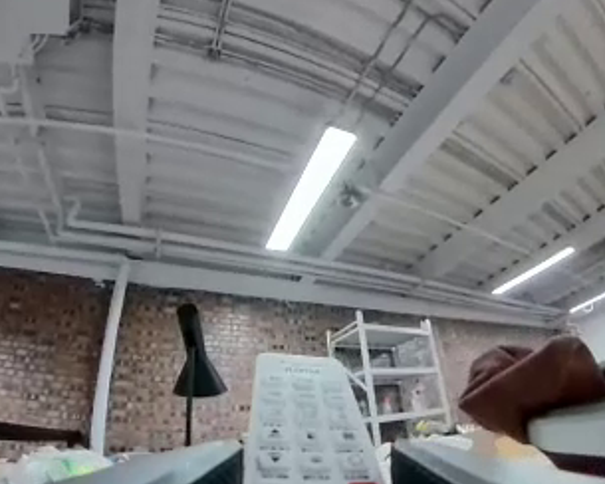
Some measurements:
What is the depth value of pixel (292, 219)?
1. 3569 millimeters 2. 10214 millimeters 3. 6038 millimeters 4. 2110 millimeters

4

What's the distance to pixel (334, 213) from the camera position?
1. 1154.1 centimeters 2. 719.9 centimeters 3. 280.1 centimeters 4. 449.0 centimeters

3

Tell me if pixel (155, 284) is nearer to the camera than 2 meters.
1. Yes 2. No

2

